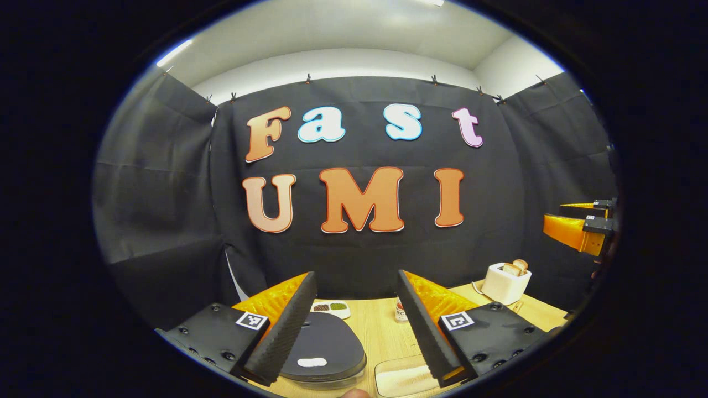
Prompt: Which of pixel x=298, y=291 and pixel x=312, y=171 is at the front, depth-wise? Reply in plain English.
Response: It's pixel x=298, y=291.

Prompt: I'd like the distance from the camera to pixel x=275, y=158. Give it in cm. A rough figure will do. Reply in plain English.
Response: Around 80 centimetres.

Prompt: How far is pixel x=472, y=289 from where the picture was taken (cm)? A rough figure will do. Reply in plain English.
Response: It's roughly 65 centimetres from the lens.

